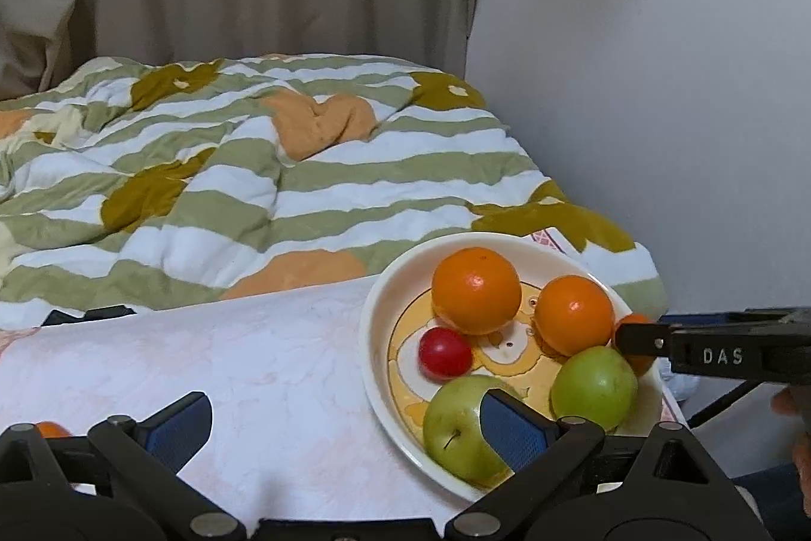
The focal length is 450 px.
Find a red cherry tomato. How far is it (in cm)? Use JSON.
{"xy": [443, 353], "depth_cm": 24.9}
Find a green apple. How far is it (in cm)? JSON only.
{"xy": [462, 434], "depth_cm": 19.8}
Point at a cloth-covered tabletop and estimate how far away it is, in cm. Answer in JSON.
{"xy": [239, 357], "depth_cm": 27.2}
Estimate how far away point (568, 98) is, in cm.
81.9
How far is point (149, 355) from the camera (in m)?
0.27
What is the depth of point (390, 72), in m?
1.00
